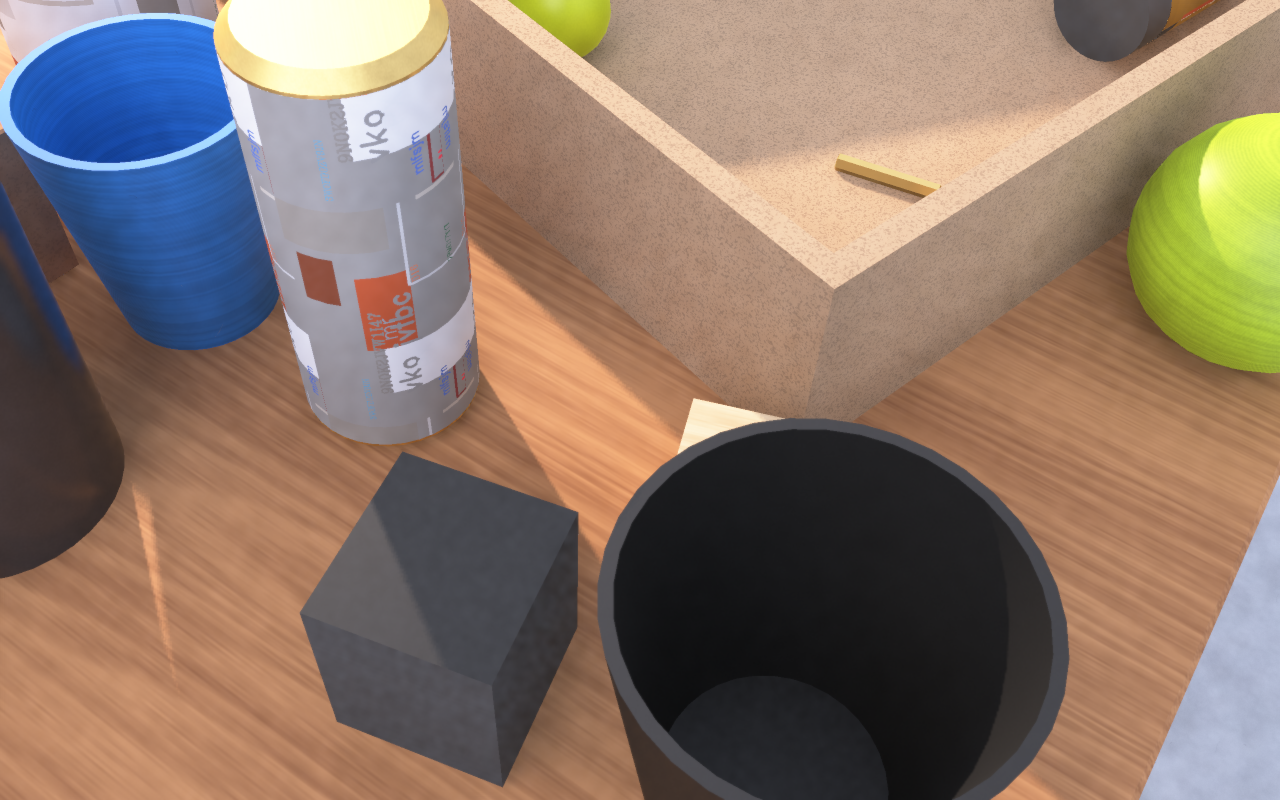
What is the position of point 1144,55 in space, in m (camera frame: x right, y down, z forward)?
(0.209, -0.143, 0.508)

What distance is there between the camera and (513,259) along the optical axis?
16.56 inches

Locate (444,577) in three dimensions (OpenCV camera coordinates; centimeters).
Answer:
(-4.4, 4.0, 27.7)

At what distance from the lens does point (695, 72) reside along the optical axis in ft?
1.598

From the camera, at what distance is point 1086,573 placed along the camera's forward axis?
0.351 metres

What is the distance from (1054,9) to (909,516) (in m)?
0.321

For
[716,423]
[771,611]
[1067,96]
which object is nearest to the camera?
[771,611]

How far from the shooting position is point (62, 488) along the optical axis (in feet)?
1.074

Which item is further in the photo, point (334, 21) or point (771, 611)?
point (771, 611)

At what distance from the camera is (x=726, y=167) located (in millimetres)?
451

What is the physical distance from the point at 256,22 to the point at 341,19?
19mm

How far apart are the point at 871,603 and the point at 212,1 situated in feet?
1.107

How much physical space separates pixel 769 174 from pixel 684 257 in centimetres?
10.3

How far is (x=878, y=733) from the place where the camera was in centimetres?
30.8

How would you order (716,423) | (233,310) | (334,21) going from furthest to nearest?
(233,310) → (716,423) → (334,21)

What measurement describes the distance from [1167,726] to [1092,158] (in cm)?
16.9

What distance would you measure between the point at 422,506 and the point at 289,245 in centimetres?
7.5

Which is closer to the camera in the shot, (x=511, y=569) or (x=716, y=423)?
(x=511, y=569)

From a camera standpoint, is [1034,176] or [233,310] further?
[233,310]

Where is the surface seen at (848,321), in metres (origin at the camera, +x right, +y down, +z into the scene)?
(0.056, -0.021, 0.332)

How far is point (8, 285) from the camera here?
28.5 centimetres

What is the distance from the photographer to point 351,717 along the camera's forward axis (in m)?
0.306

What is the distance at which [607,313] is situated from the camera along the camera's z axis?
1.334 feet
